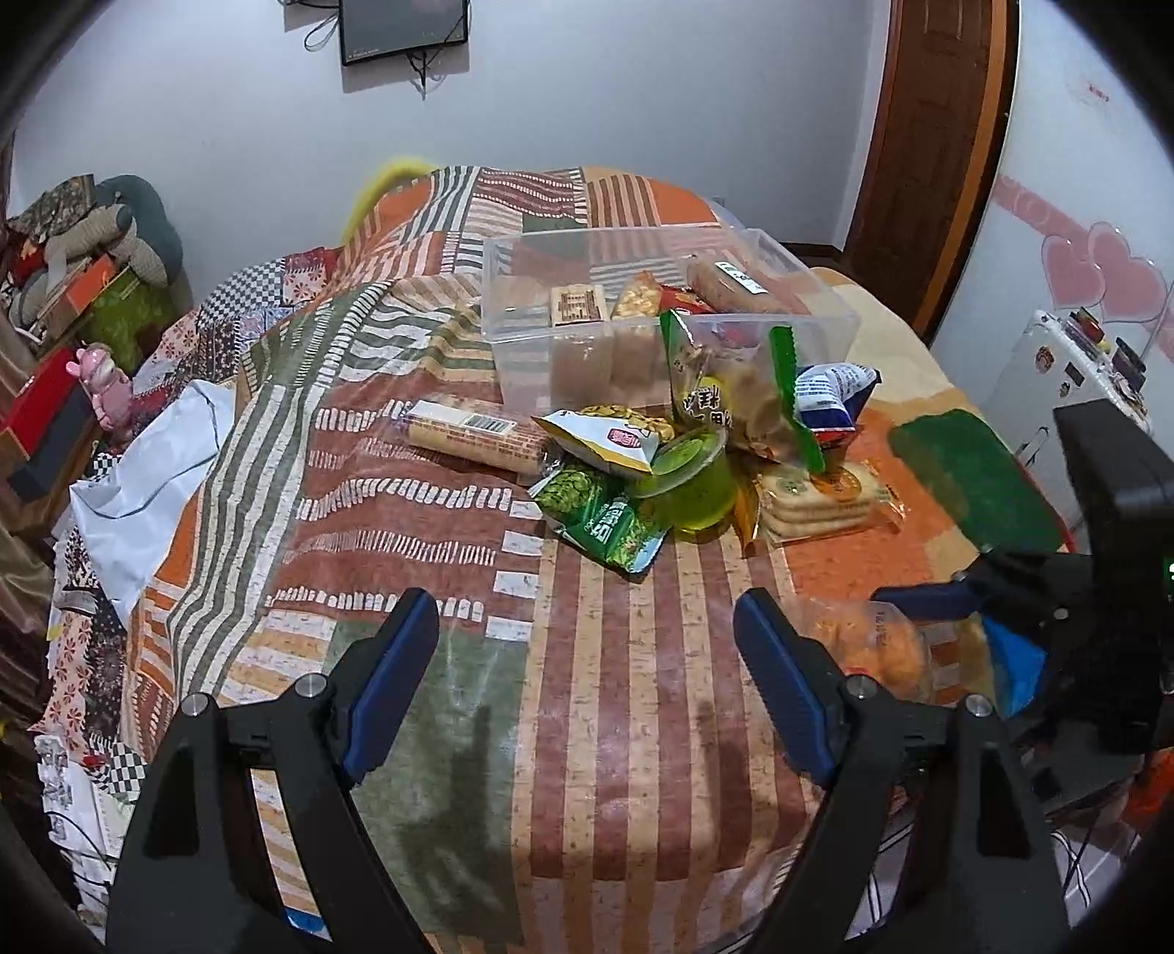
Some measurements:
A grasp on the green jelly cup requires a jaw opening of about 4.8 cm.
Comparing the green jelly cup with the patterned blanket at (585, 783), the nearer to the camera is the patterned blanket.
